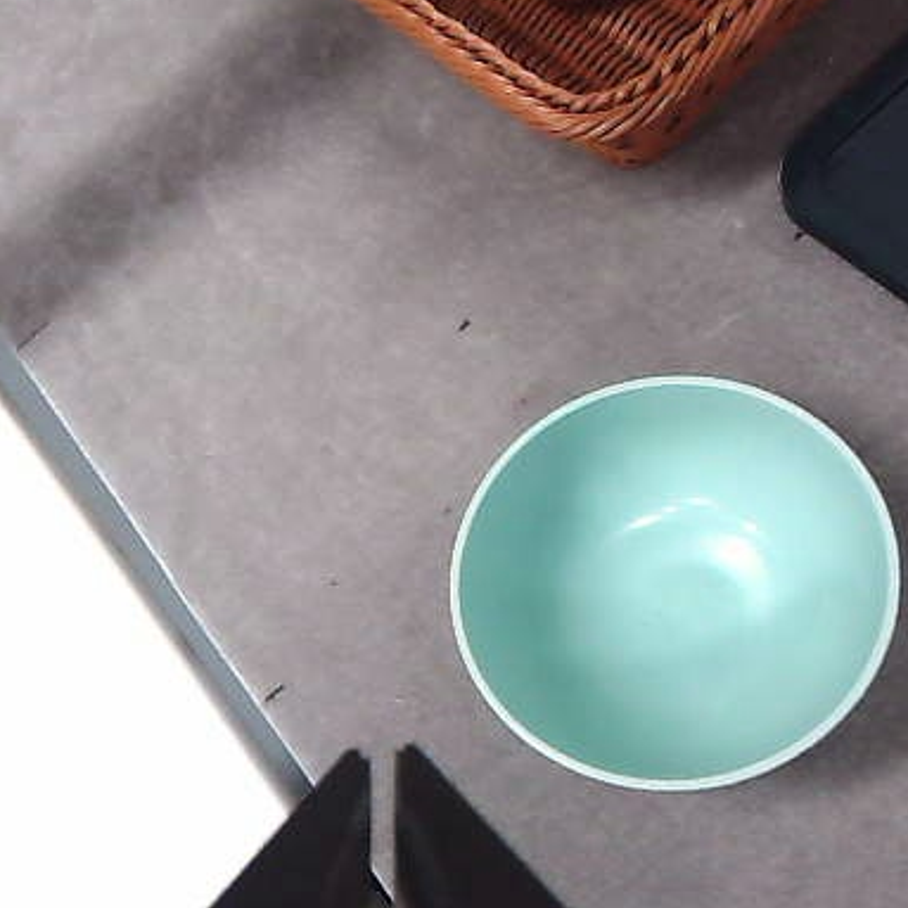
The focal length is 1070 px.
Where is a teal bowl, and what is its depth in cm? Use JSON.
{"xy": [676, 560], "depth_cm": 34.6}
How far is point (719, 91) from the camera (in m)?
0.391
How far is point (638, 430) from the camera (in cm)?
33.0
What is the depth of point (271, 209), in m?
0.471
